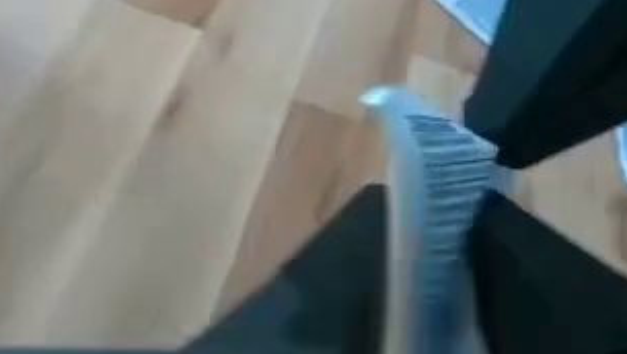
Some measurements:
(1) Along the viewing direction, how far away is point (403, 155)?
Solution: 11.9 centimetres.
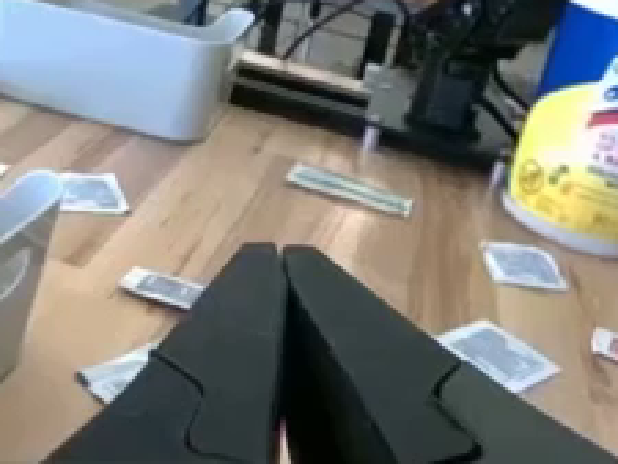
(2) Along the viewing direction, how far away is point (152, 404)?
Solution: 6.8 centimetres.
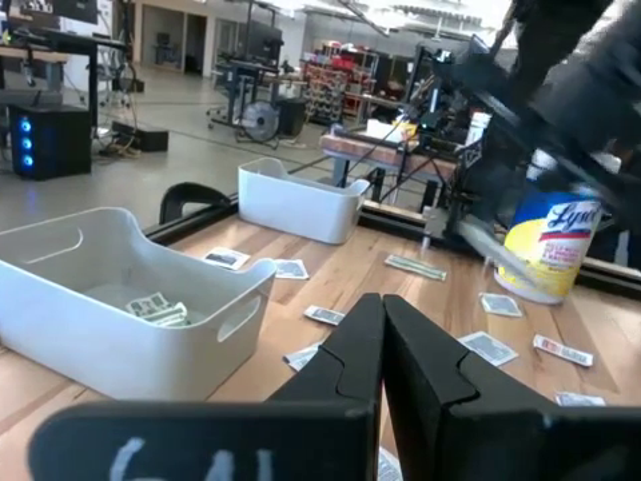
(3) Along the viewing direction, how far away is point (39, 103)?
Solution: 321.7 centimetres.
